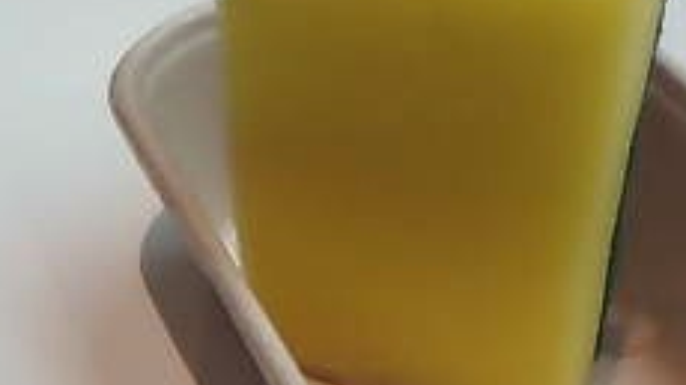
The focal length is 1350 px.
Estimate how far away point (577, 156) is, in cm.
21.8
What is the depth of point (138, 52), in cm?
28.6
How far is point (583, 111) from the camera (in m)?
0.211
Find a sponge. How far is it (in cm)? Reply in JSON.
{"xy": [442, 13], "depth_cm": 21.0}
